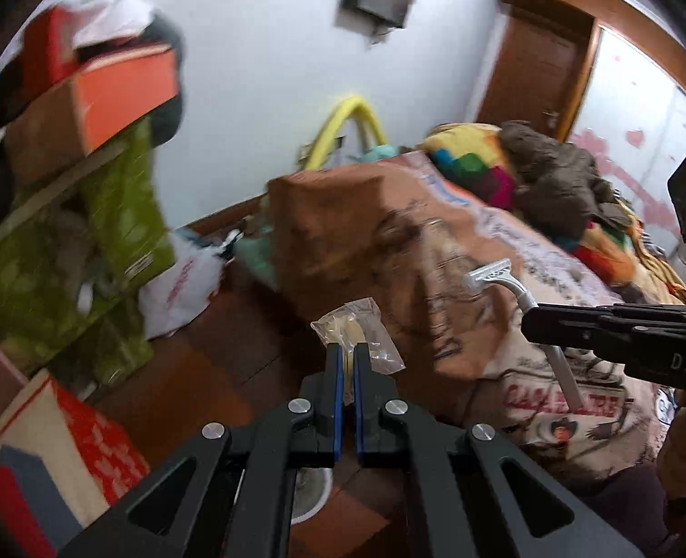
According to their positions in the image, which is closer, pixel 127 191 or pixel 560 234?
pixel 127 191

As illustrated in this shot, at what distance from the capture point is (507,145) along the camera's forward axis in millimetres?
744

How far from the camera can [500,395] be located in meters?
0.326

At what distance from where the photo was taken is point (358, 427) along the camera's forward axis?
0.073 meters

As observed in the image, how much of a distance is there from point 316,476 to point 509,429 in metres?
0.353

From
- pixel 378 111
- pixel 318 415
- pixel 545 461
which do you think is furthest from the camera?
pixel 378 111

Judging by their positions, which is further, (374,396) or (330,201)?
(330,201)

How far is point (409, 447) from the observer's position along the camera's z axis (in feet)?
0.203

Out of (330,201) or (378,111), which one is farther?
(378,111)

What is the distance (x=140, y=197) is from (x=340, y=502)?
0.726 m

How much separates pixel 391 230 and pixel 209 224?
879mm

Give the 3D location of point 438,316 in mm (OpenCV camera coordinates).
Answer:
(130, 51, 361)

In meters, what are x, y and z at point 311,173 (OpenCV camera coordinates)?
(-0.057, -0.186, 0.465)

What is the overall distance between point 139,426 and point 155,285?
38.1 centimetres

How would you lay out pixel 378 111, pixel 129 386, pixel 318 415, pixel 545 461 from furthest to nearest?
pixel 378 111
pixel 129 386
pixel 545 461
pixel 318 415

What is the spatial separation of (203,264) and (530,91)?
3.130m

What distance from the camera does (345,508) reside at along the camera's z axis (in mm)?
475

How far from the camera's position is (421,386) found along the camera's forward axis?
0.400 meters

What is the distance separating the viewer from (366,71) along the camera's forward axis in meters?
1.105

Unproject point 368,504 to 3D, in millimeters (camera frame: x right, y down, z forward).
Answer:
(56, 523, 489)

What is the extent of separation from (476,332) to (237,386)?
582 millimetres

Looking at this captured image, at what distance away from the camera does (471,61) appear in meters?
1.756

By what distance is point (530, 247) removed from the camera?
1.610 ft
